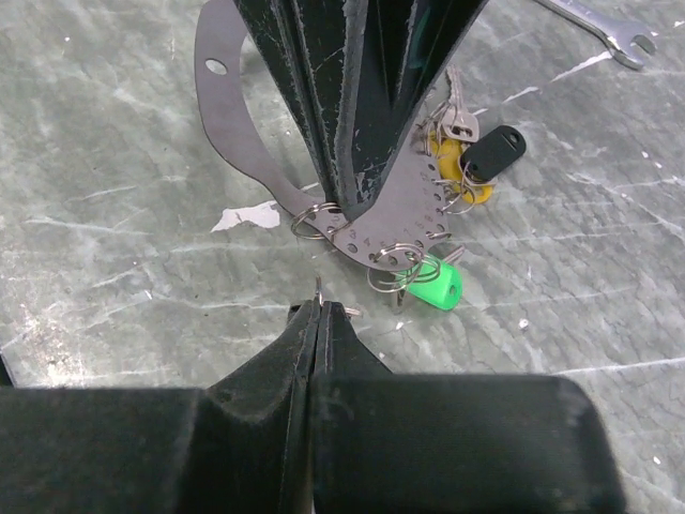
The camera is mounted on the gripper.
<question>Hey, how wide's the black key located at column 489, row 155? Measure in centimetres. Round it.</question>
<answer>2</answer>
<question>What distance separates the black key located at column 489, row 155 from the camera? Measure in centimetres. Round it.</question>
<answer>26</answer>
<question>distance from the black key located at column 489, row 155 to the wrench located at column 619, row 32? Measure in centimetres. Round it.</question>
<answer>15</answer>
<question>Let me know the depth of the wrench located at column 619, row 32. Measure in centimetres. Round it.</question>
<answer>31</answer>
